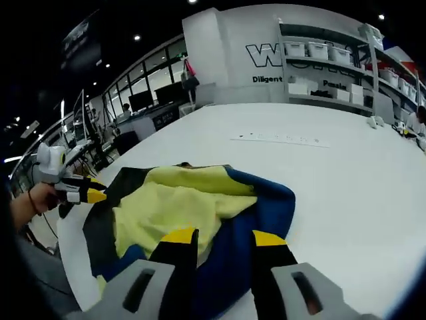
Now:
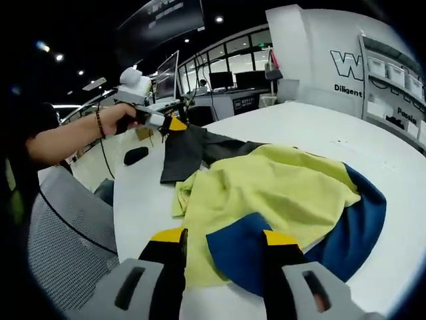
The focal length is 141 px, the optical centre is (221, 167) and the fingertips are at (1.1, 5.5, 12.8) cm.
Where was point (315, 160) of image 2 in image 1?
[192, 174]
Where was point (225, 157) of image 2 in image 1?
[127, 193]
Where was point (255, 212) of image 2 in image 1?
[134, 244]
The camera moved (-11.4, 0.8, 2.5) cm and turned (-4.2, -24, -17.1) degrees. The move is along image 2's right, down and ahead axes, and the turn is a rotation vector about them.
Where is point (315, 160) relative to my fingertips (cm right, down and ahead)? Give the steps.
Same point in image 1: (192, 174)
Lens distortion: too large to triangulate
Estimated depth ≈ 21.0 cm
Right of the camera ≈ 16.7 cm
Down from the camera ≈ -1.2 cm
From the fingertips = (right, down, depth) − fingertips = (16.7, -1.2, 21.0) − (1.1, 5.5, 12.8) = (15.6, -6.7, 8.2) cm
Between the fingers? no
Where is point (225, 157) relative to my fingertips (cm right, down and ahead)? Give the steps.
Same point in image 1: (127, 193)
Lens distortion: too large to triangulate
Estimated depth ≈ 32.1 cm
Right of the camera = (x − centre x) × depth ÷ focal length = (225 − 221) × 32.1 ÷ 141 = 0.9 cm
Down from the camera = (y − centre y) × depth ÷ focal length = (157 − 167) × 32.1 ÷ 141 = -2.3 cm
From the fingertips = (right, down, depth) − fingertips = (0.9, -2.3, 32.1) − (1.1, 5.5, 12.8) = (-0.2, -7.8, 19.3) cm
Between the fingers? no
